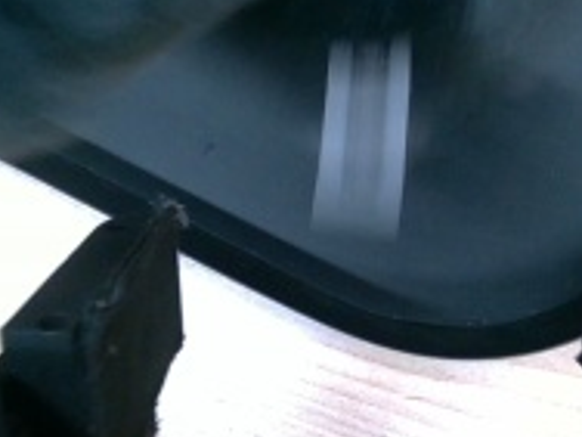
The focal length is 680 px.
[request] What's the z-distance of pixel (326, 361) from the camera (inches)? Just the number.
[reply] 8.4
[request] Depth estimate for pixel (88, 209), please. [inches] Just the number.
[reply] 8.6
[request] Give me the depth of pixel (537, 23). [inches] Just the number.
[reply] 7.6
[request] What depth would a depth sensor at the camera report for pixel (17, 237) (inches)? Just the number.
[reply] 8.8
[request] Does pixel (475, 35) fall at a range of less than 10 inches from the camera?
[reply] yes
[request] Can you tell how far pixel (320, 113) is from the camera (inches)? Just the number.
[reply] 8.0
